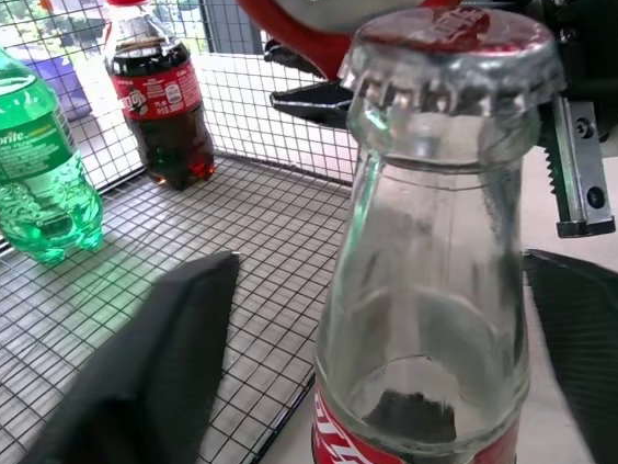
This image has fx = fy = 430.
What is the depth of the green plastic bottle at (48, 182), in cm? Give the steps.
True span ≈ 11.5 cm
Endpoints: (48, 86), (48, 264)
Span in pixels = 264 - 86 = 178 px
Distance from the camera = focal length · true span / span in pixels = 430 · 11.5 / 178 = 27.8 cm
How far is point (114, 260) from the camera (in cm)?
29.3
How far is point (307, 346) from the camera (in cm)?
23.1
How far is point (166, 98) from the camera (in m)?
0.307
